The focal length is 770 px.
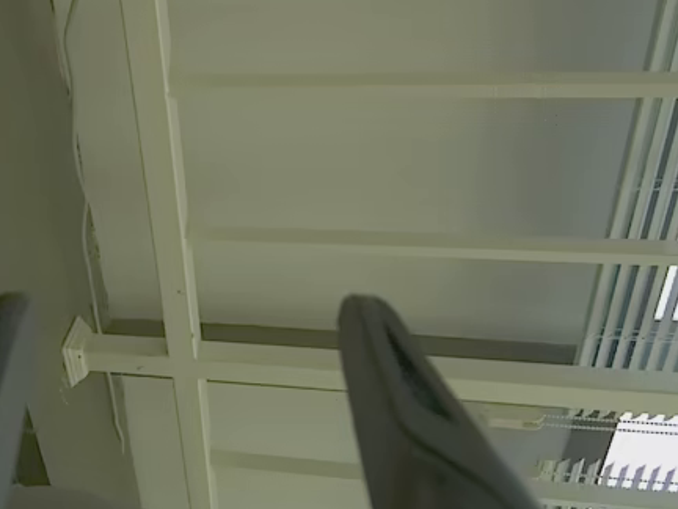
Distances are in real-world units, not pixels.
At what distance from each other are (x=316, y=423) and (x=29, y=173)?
0.651 meters

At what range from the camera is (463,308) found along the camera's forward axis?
3.837 ft

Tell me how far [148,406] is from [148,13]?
0.746m

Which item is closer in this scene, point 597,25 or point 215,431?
point 597,25

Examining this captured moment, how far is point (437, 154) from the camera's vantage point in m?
1.099

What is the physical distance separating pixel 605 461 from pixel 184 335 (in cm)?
63.3

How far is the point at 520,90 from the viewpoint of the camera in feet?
2.550

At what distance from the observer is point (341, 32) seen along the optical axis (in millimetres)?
1009

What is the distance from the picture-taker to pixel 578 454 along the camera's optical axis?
3.877ft

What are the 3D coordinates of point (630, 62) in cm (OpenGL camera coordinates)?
(34.2, 23.2, -102.8)

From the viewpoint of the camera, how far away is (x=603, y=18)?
100.1 cm

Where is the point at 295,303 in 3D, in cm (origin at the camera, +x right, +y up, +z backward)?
(-6.6, -7.4, -116.5)

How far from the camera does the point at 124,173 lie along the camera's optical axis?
107.9 centimetres

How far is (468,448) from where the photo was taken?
0.079 meters

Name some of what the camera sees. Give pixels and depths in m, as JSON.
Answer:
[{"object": "white railing", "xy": [170, 208], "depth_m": 0.851}]

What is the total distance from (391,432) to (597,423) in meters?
1.152
